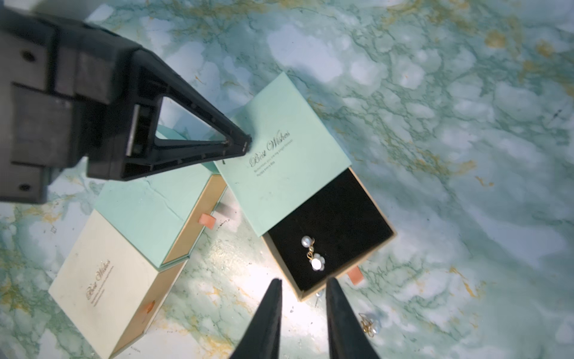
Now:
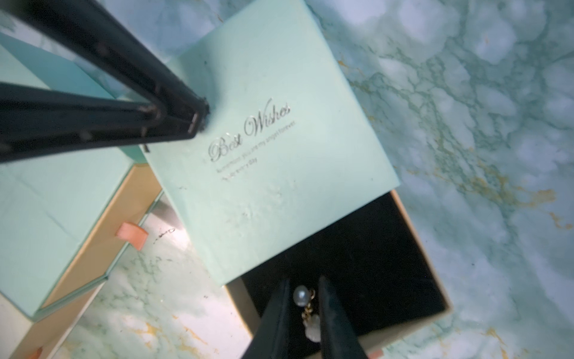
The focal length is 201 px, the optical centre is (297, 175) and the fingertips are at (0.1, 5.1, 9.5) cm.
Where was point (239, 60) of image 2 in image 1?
[262, 113]
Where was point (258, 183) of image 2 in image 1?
[276, 174]
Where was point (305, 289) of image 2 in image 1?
[308, 237]
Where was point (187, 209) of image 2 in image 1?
[240, 194]
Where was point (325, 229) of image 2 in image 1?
[315, 196]
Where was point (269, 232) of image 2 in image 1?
[284, 201]
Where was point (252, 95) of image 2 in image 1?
[270, 130]
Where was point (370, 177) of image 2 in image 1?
[334, 162]
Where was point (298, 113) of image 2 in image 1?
[294, 135]
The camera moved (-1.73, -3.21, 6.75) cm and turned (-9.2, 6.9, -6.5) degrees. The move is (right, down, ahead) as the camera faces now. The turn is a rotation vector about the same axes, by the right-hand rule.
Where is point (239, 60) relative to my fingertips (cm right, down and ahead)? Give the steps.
Same point in image 1: (262, 113)
Lens distortion: small
Without the rotation = (262, 113) rotated by (9.2, -6.9, 6.5) degrees = (243, 68)
Shift in y = 68 - 60 = 8 px, too small to triangulate
Depth ≈ 8.5 cm
Right of the camera ≈ -2.5 cm
Down from the camera ≈ -4.6 cm
Offset = (right, down, depth) - fingertips = (-2.5, -4.6, 8.5) - (0.1, 5.1, 9.5) = (-2.6, -9.7, -1.0) cm
Would the fingertips close on that exact spot? no
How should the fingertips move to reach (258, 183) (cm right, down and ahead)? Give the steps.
Same point in image 1: (276, 174)
Lens distortion: small
Without the rotation = (276, 174) rotated by (9.2, -6.9, 6.5) degrees = (253, 137)
Shift in y = 137 - 183 = -46 px
Pixels from centre = 137 - 175 = -38 px
Depth = (focal length · move down - pixels from centre · move ahead) / shift = (201 · (-3.21) - (-38) · 6.75) / (-46) = (-645.21 - (-256.5)) / (-46) = -388.71 / (-46) = 8.5 cm
Right of the camera = (x - centre x) · depth / focal length = (258 - 297) · 8.5 / 201 = -1.6 cm
Down from the camera = (y - centre y) · depth / focal length = (183 - 175) · 8.5 / 201 = 0.3 cm
Offset = (right, down, depth) - fingertips = (-1.6, 0.3, 8.5) - (0.1, 5.1, 9.5) = (-1.7, -4.8, -1.0) cm
Would the fingertips close on that exact spot? no
